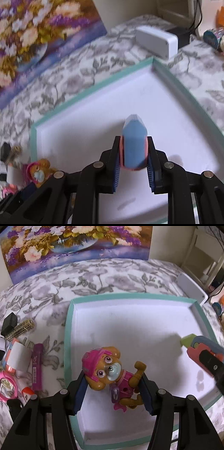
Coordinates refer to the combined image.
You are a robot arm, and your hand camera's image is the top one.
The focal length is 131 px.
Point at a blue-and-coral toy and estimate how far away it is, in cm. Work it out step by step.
Pixel: (134, 145)
Opposite edges: (119, 142), (148, 142)
Apparent size = 148 − 119 = 29 px
Real size ≈ 2.2 cm
Depth = focal length × real size / apparent size = 131 × 2.2 / 29 = 9.9 cm
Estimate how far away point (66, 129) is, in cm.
21.8
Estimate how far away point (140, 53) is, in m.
0.283
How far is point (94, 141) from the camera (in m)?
0.194
